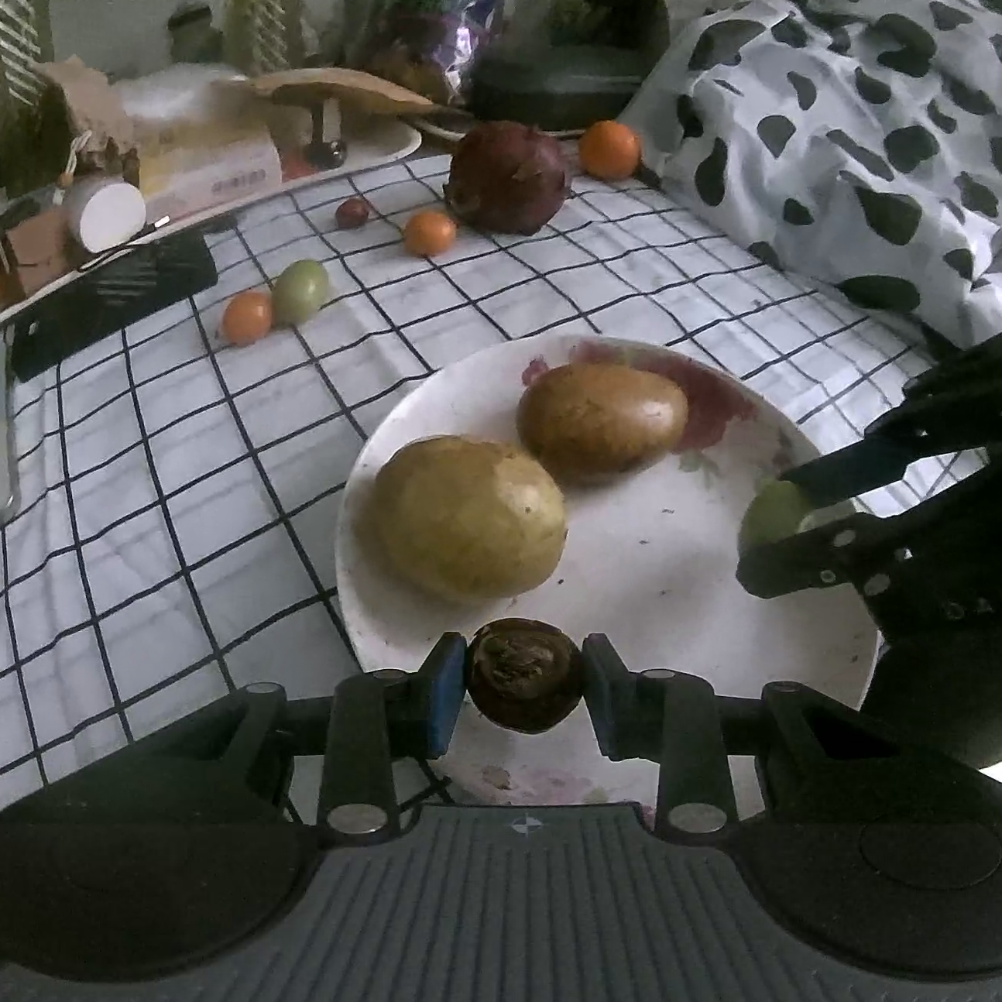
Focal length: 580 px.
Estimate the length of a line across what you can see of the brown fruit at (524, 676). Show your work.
Physical size ≈ 3.0 cm
Edge pixels: (522, 733), (527, 619)
Size in the image = √((527 - 522)² + (733 - 619)²) = 114 px
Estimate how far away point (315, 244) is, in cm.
31.6
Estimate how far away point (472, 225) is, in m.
0.34
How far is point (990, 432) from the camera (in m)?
0.14
